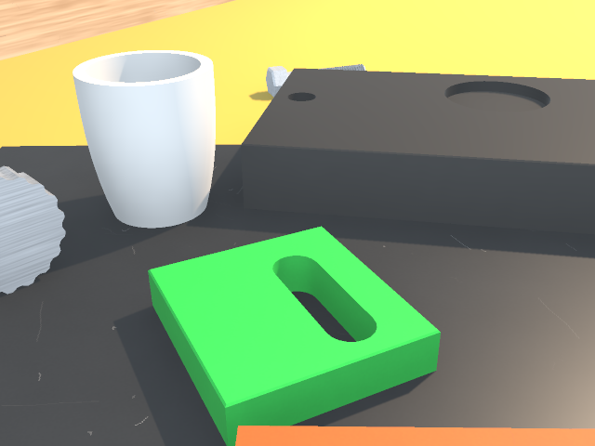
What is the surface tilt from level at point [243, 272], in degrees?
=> 0 degrees
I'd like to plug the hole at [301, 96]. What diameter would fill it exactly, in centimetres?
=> 1.3 cm
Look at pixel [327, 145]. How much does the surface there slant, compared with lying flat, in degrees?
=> 2 degrees
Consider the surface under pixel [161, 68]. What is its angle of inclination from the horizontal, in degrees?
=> 90 degrees
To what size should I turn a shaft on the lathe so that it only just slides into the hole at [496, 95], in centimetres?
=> 4.6 cm
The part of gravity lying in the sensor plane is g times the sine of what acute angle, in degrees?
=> 62 degrees
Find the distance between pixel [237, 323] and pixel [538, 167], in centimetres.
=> 12.3 cm
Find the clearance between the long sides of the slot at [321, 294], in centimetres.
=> 1.4 cm
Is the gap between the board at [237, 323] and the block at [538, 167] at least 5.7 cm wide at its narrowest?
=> no
